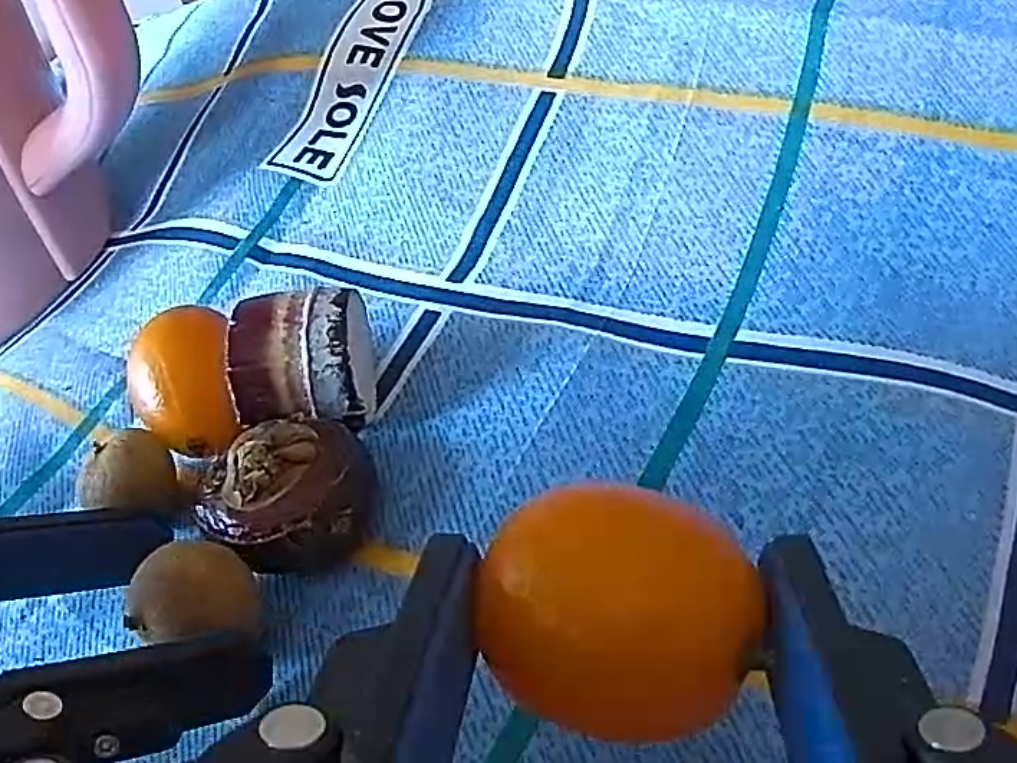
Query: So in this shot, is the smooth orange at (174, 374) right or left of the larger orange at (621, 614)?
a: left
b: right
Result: a
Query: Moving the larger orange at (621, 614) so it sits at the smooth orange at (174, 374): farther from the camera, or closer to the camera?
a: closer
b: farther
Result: b
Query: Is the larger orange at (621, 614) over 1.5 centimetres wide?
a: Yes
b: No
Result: a
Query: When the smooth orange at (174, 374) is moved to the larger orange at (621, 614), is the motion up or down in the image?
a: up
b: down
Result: b
